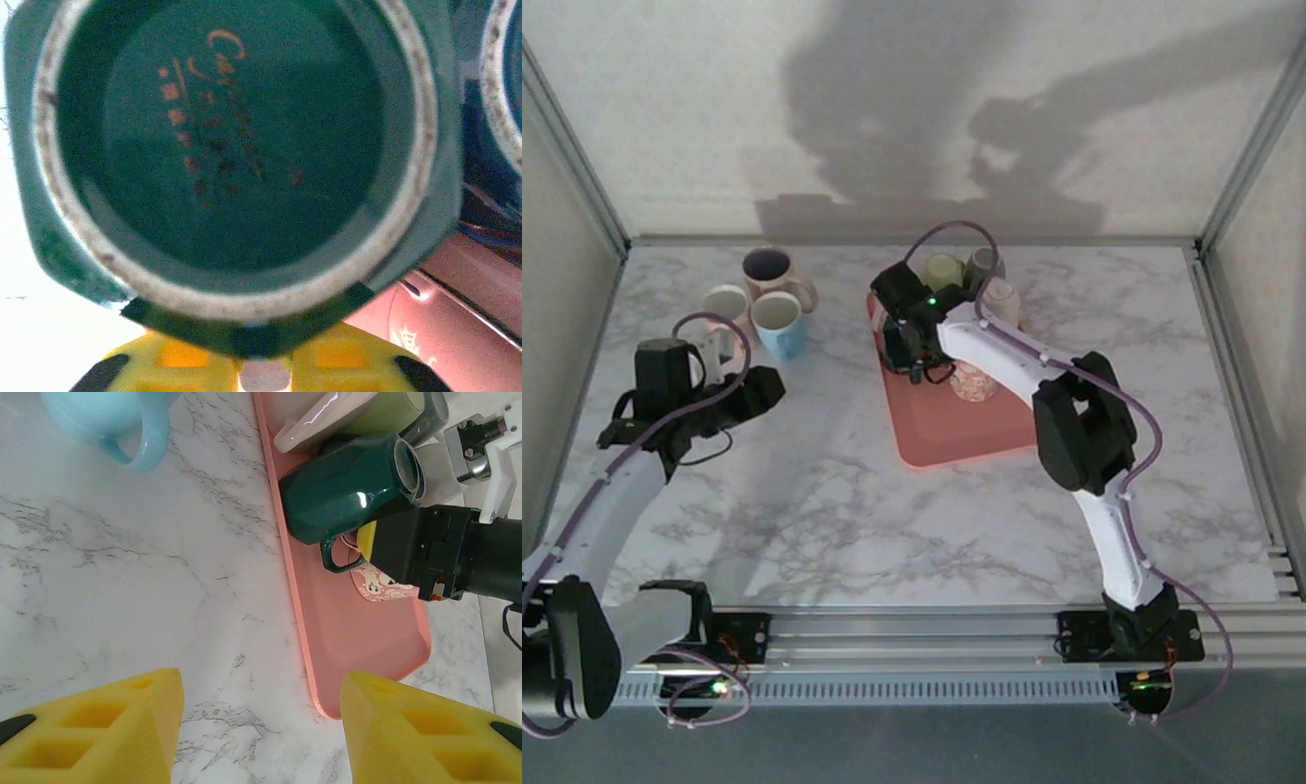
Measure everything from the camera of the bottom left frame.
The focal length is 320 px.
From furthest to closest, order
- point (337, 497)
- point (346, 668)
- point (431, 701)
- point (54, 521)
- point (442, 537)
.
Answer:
1. point (346, 668)
2. point (337, 497)
3. point (442, 537)
4. point (54, 521)
5. point (431, 701)

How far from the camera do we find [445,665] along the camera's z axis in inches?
20.75

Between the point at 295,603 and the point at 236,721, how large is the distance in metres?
0.118

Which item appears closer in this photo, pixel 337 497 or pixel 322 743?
pixel 337 497

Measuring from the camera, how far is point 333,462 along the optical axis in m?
0.283

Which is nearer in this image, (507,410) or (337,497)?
(507,410)

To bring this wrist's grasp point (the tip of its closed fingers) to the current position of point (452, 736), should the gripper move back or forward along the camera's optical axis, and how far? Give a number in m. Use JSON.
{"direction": "back", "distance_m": 0.037}

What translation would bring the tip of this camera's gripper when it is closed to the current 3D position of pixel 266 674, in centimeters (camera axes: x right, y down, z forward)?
(0.5, 4.9, 19.0)

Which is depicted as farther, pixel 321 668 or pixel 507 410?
pixel 321 668

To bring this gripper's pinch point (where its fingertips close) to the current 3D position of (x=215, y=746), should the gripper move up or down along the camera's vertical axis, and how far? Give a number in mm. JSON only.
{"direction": "down", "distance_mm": 92}

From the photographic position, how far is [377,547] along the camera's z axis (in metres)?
0.261

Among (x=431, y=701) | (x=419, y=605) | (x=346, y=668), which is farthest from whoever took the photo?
(x=419, y=605)

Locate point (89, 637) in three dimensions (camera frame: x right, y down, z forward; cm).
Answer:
(-10.7, 3.2, 20.0)

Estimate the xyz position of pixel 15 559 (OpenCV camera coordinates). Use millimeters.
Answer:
(-140, -16, 182)

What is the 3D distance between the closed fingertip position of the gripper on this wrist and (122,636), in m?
0.149

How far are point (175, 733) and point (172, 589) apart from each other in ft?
0.527

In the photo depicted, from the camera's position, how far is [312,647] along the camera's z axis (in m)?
0.323

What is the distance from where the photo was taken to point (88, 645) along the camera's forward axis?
199 millimetres

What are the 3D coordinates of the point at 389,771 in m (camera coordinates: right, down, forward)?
(0.025, 0.035, 0.061)

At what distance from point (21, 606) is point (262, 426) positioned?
0.855ft

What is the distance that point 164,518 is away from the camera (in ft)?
0.804

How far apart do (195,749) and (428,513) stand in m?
0.244

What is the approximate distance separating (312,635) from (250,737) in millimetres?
116

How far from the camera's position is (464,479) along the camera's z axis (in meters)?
0.230

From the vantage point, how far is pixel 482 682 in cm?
62.6

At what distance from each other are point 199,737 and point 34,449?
0.223 m

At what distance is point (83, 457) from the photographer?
21.3 cm
